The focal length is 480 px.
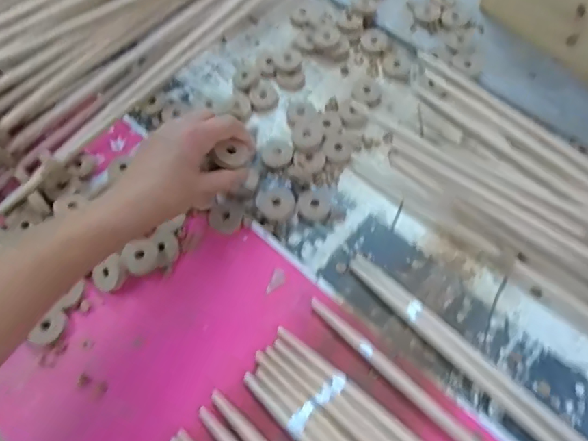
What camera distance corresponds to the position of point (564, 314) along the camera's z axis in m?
0.44

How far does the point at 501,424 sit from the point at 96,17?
1.972ft

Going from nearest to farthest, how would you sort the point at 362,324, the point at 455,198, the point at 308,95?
the point at 362,324 < the point at 455,198 < the point at 308,95

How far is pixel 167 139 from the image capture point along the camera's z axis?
1.357 feet

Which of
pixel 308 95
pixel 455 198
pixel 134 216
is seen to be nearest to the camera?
pixel 134 216

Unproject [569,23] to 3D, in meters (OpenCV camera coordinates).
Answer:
(0.309, -0.220, 0.524)

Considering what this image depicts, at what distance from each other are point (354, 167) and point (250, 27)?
0.26 metres

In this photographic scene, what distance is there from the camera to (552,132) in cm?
53.1

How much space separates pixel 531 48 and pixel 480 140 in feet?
0.51

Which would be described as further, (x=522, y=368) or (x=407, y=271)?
(x=407, y=271)

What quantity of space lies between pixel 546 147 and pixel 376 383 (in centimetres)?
31.7

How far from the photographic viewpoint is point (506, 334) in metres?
0.44

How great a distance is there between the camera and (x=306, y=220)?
502 millimetres

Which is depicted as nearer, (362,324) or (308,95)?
(362,324)

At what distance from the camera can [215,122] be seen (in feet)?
1.42

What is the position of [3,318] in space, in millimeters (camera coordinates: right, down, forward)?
(-189, 64, 324)

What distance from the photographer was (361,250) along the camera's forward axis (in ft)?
1.58

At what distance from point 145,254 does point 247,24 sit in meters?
0.34

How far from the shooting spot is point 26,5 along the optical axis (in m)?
0.54

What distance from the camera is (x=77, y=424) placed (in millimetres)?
426

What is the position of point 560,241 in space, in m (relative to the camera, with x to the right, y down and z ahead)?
(0.257, 0.020, 0.456)

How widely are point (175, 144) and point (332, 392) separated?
24.9 centimetres
